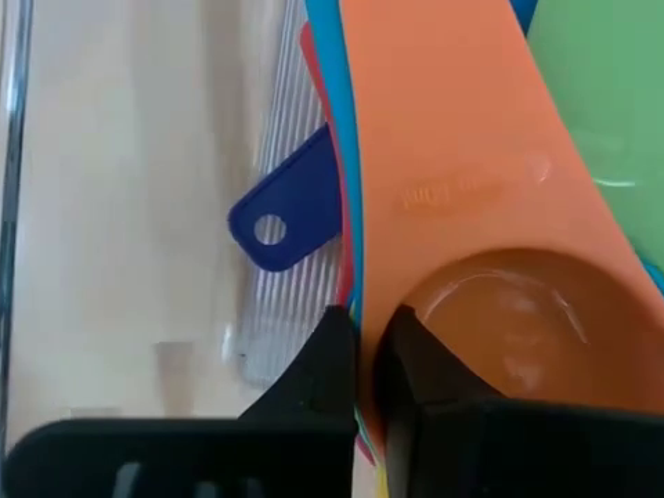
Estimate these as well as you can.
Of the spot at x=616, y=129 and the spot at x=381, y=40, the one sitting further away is the spot at x=616, y=129.
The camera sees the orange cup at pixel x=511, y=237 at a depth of 10.6 centimetres.
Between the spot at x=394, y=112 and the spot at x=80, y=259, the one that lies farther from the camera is the spot at x=80, y=259.
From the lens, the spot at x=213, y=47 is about 15.2 centimetres away.
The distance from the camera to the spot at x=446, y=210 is 10.4 centimetres.
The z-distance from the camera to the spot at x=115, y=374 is 16.3 centimetres.
